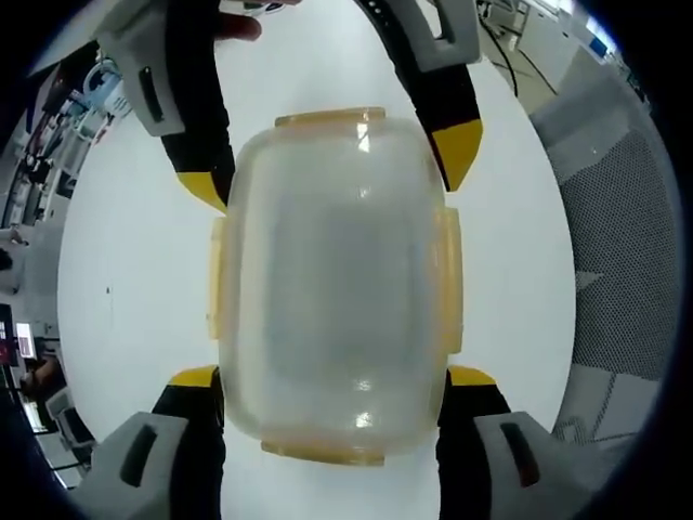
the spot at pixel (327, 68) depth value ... 203 millimeters
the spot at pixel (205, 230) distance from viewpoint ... 189 millimeters
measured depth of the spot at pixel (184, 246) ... 191 millimeters
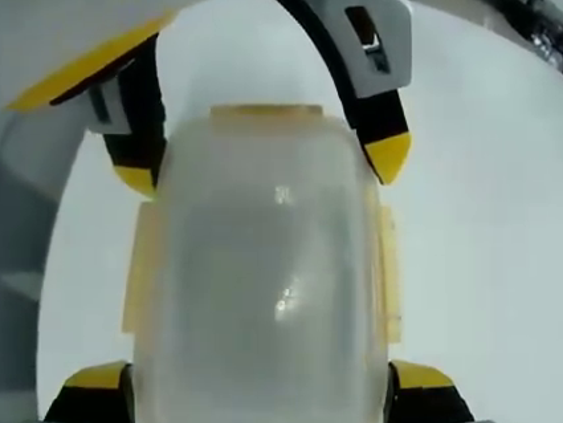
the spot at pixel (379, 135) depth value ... 101 millimeters
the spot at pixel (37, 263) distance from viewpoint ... 472 millimeters
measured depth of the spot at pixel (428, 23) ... 357 millimeters
